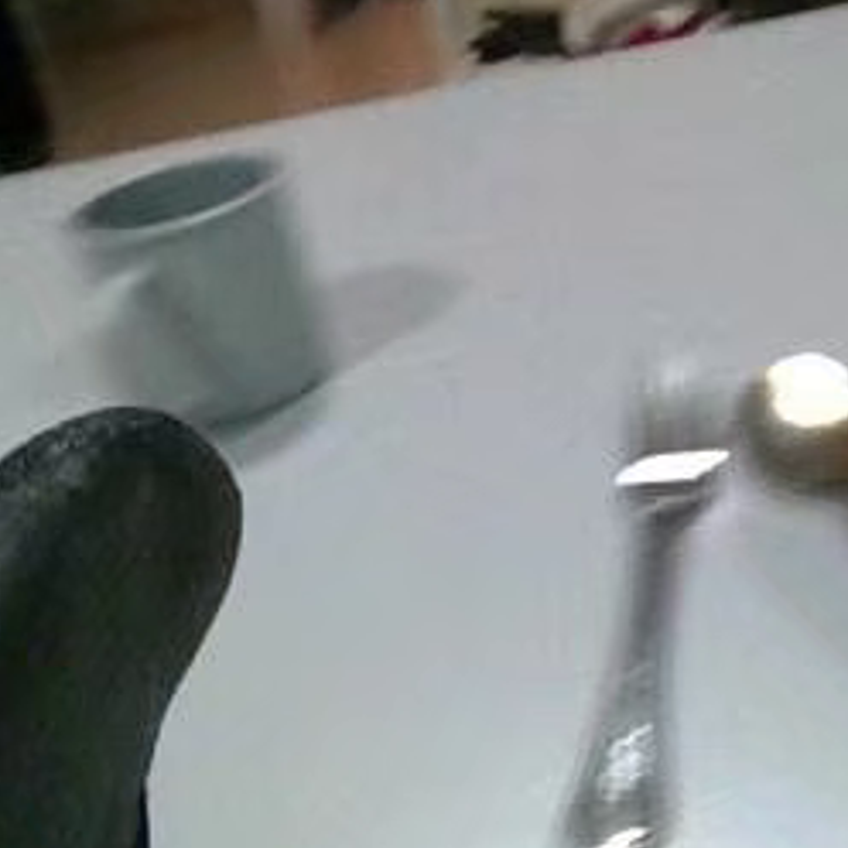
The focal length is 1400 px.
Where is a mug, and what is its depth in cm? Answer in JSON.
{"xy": [203, 241], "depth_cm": 44.0}
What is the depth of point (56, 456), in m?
0.083
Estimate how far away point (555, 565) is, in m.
0.371
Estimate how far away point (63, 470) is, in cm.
8.1
